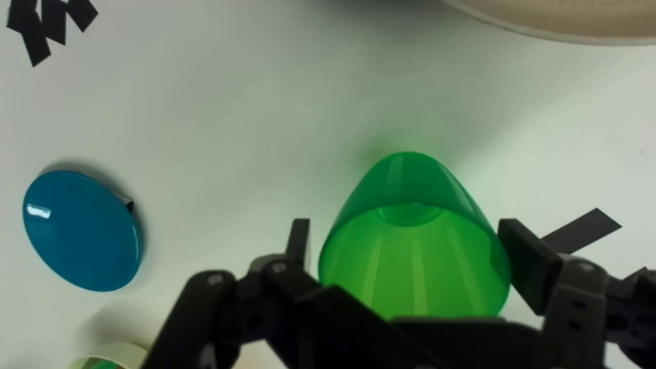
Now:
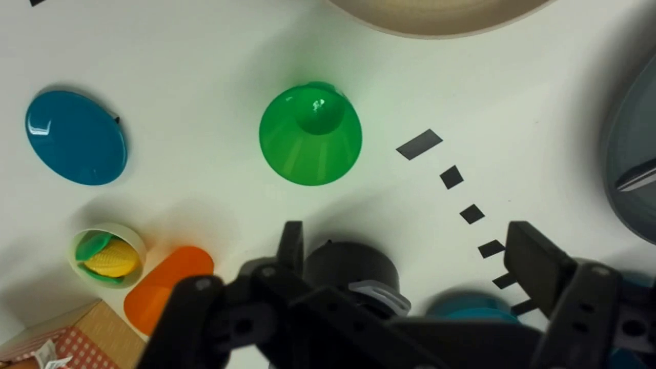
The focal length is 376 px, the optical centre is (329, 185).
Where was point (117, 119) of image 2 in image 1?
[129, 204]
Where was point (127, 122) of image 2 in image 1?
[144, 209]
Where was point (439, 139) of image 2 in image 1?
[616, 225]
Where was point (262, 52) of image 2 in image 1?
[323, 105]
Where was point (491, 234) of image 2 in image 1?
out of view
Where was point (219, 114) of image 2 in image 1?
[262, 195]
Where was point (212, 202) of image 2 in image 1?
hidden
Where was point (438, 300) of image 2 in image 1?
out of view
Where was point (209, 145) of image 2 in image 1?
[249, 238]
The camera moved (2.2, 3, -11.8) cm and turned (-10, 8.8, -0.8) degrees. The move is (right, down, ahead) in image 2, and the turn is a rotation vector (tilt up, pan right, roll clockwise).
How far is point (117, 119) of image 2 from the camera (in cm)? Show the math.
Same point in image 1: (129, 204)
Lens distortion: small
Corrected for the turn = (129, 204) rotated by (10, -8.8, 0.8) degrees = (46, 133)
Shift in x = 46 - 117 = -71 px
Pixels from centre = 46 - 329 = -283 px
Depth = (focal length × move right - pixels from centre × move ahead) / shift = (376 × 2.2 - (-283) × (-11.8)) / (-71) = (827.2 - 3339.4) / (-71) = -2512.2 / (-71) = 35.4 cm
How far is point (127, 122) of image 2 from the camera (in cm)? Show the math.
Same point in image 1: (144, 209)
Lens distortion: small
Corrected for the turn = (144, 209) rotated by (10, -8.8, 0.8) degrees = (65, 139)
Shift in x = 65 - 127 = -62 px
Pixels from centre = 65 - 329 = -264 px
Depth = (focal length × move right - pixels from centre × move ahead) / shift = (376 × 2.2 - (-264) × (-11.8)) / (-62) = (827.2 - 3115.2) / (-62) = -2288 / (-62) = 36.9 cm
